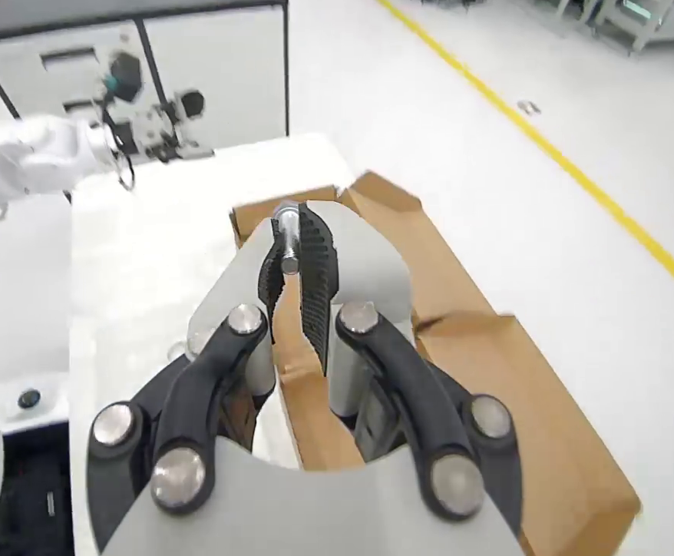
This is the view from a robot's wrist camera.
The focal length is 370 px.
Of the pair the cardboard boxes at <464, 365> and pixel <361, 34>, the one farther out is pixel <361, 34>.
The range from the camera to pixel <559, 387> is 64.6 centimeters.
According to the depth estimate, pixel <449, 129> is 204.5 centimeters from the camera.
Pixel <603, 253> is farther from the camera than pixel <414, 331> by 110.6 centimeters.
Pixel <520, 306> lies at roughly 150.5 centimeters from the camera.
